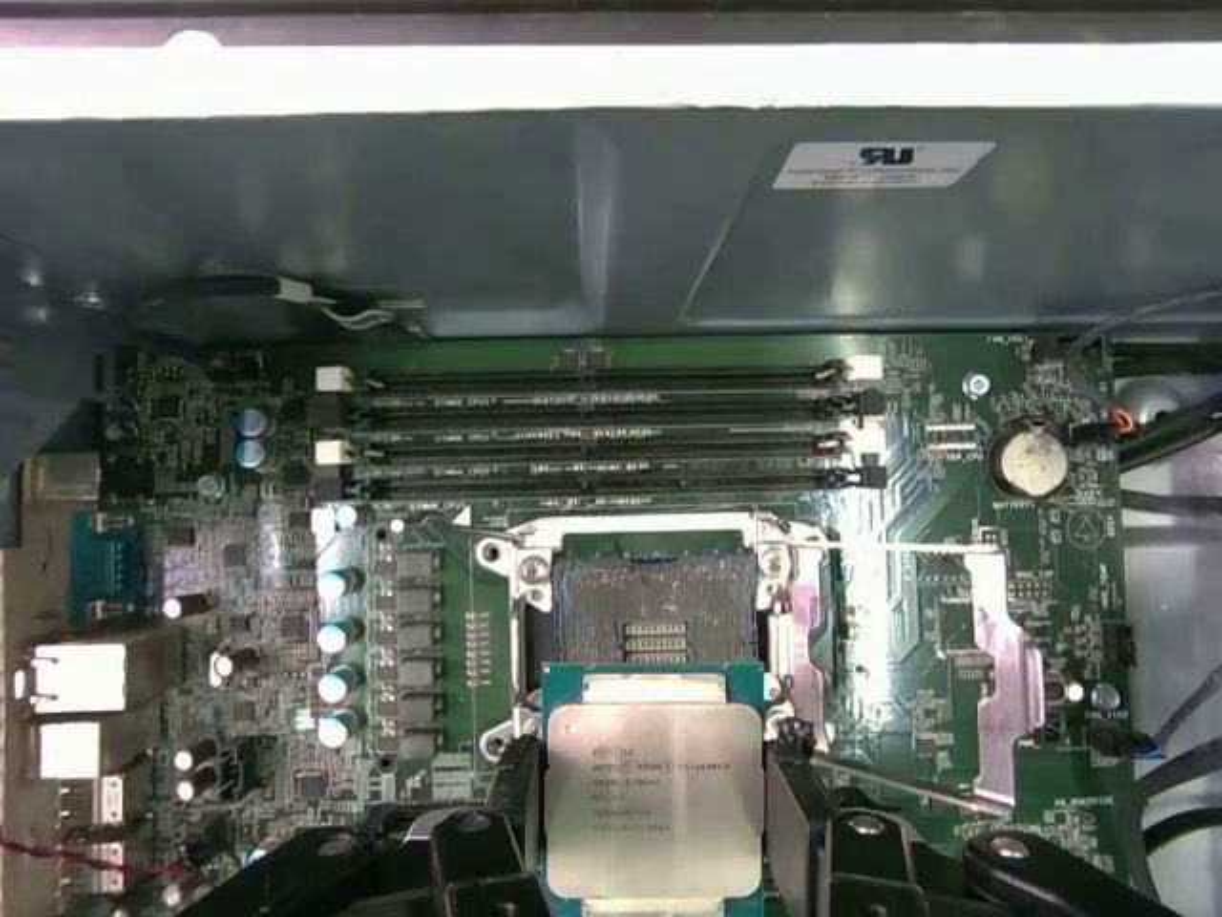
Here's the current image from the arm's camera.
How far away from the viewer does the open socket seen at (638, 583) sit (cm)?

22 cm

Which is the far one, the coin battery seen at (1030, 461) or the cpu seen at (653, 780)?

the coin battery

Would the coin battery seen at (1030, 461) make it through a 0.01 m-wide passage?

no

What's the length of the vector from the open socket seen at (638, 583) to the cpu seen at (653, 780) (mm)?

77 mm

